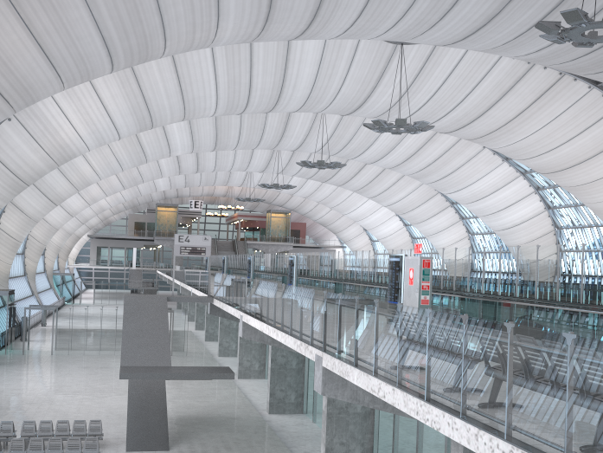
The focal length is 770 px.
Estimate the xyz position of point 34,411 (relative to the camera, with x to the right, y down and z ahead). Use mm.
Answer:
(-11014, 7642, 31722)

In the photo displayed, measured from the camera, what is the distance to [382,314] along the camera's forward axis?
1028 centimetres

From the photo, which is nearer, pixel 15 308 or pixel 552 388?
pixel 552 388

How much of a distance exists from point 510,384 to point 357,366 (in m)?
4.73

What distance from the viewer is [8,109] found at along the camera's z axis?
29397 mm

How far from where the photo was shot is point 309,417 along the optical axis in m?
32.7

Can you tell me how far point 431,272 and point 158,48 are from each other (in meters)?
16.9

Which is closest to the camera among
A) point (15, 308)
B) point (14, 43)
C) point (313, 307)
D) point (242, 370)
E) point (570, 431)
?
point (570, 431)

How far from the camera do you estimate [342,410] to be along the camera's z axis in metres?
23.8

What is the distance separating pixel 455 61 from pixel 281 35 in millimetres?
15906

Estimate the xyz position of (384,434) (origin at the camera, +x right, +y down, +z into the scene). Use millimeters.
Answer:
(2527, 6318, 23032)

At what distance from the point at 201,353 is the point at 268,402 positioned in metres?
20.8

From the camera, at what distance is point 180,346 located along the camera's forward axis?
51.8 m

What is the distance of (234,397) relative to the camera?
120ft

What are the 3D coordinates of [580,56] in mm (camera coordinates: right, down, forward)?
(12843, -7808, 35309)

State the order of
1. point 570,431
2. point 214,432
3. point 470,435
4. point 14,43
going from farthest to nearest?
point 214,432, point 14,43, point 470,435, point 570,431

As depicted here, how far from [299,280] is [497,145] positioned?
23.9 meters

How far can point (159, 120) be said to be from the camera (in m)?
48.1

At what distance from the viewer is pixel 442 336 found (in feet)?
27.1

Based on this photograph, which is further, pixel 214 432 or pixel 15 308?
pixel 15 308

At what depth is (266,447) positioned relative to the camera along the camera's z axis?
88.0 ft

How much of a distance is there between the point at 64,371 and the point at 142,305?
51.5 ft

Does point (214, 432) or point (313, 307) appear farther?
point (214, 432)
